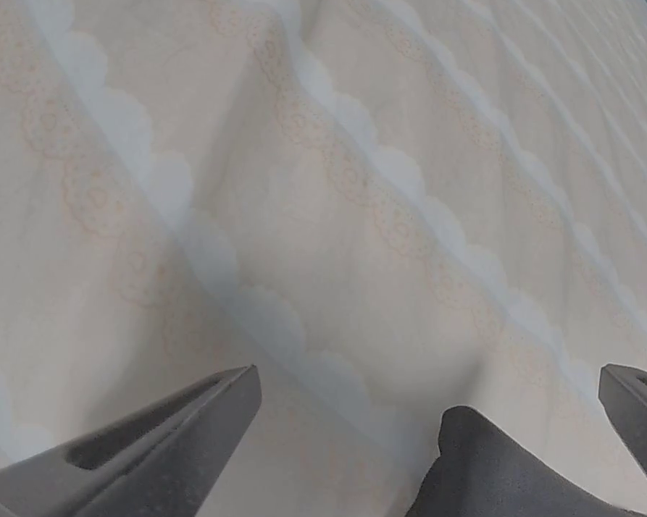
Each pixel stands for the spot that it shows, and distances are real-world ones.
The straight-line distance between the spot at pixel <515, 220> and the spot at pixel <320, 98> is 4.2 in.
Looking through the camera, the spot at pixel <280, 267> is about 4.7 in away.
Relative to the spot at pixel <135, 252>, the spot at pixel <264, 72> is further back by 1.1 in.
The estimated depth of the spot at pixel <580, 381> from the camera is 6.2 in.
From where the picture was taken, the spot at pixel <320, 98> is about 5.4 in away.
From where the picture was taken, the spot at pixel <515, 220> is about 6.5 in away.
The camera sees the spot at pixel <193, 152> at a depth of 4.5 in.
